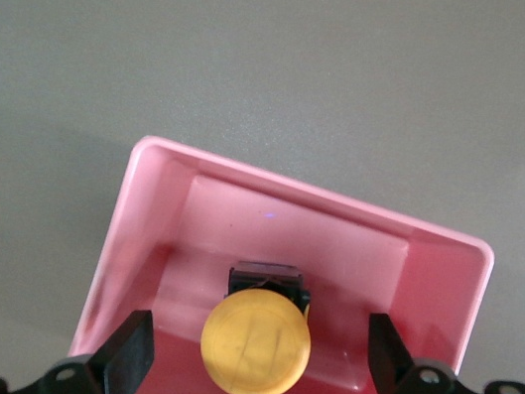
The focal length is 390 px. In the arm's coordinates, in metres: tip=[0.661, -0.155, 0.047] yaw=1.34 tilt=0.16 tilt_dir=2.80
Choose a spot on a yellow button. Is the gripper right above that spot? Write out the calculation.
Yellow button: pixel (255, 335)
Going straight down, the gripper lands at: (265, 323)
Gap right in the image: about -0.002 m
Gap up in the image: about 0.007 m (as if seen from straight overhead; perspective puts the point's pixel below the landing spot)
Image right, in the arm's axes = (cos(yaw), sin(yaw)) = (cos(1.34), sin(1.34)) = (0.229, 0.973)
Image up, in the arm's axes = (-sin(yaw), cos(yaw)) = (-0.973, 0.229)
Move = gap right * image right + gap up * image up = -0.002 * (0.229, 0.973) + 0.007 * (-0.973, 0.229) = (-0.007, 0.000) m
New position = tip + move = (0.661, -0.155) + (-0.007, 0.000) = (0.654, -0.155) m
Length of the move = sqrt((-0.007)^2 + 0.000^2) = 0.007 m
Lined up (within 0.02 m)? 0.007 < 0.02, so yes
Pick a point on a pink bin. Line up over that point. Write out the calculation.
Pink bin: pixel (196, 211)
Going straight down, the gripper lands at: (265, 323)
Gap right in the image: about -0.039 m
Gap up in the image: about 0.047 m
Image right, in the arm's axes = (cos(yaw), sin(yaw)) = (cos(1.34), sin(1.34)) = (0.229, 0.973)
Image up, in the arm's axes = (-sin(yaw), cos(yaw)) = (-0.973, 0.229)
Move = gap right * image right + gap up * image up = -0.039 * (0.229, 0.973) + 0.047 * (-0.973, 0.229) = (-0.055, -0.027) m
New position = tip + move = (0.661, -0.155) + (-0.055, -0.027) = (0.606, -0.182) m
Length of the move = sqrt((-0.055)^2 + (-0.027)^2) = 0.061 m
Lined up to begin with (within 0.02 m)? 0.061 >= 0.02, so no
